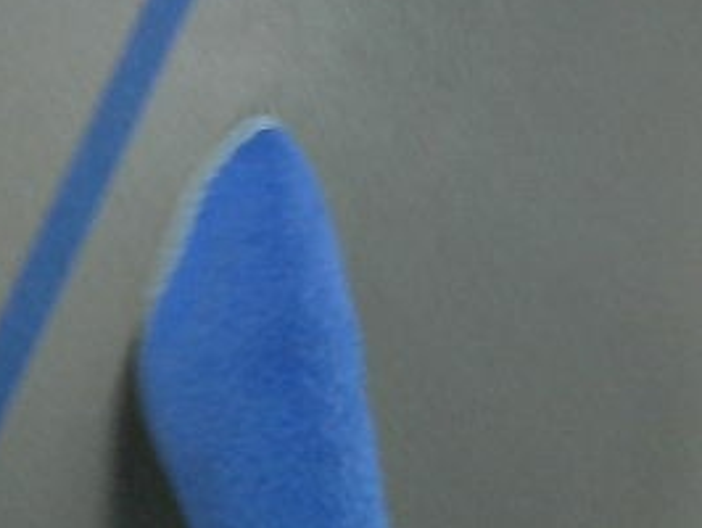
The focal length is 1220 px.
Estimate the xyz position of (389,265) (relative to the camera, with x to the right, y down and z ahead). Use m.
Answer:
(0.009, 0.000, 0.282)

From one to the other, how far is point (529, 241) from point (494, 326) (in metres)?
0.022

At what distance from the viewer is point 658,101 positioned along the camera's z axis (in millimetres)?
306

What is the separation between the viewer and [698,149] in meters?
0.305

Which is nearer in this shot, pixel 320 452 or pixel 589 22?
pixel 320 452

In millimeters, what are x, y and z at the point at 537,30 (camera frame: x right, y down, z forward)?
(45, -57, 303)

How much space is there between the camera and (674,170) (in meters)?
0.303

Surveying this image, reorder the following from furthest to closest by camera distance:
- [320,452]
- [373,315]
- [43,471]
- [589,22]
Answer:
[589,22] > [373,315] > [43,471] > [320,452]

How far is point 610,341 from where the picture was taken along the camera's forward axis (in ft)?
0.951

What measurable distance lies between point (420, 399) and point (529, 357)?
0.091 ft

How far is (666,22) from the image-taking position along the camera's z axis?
31.1 cm

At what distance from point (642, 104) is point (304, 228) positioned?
0.095 m

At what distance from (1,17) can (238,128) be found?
0.060 m

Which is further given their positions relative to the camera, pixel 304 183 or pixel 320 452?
pixel 304 183

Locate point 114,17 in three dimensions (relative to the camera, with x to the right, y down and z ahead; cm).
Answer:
(-5.5, -5.8, 28.0)

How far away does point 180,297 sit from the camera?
259 millimetres

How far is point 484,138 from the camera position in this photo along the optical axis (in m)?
0.294

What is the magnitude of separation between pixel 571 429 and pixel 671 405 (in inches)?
0.99

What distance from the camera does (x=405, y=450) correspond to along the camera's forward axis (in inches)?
10.78

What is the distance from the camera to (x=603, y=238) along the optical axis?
11.61 inches

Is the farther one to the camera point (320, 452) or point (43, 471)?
point (43, 471)

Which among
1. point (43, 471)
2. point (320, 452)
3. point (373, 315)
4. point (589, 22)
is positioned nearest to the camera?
point (320, 452)

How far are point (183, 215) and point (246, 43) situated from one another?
0.045 m
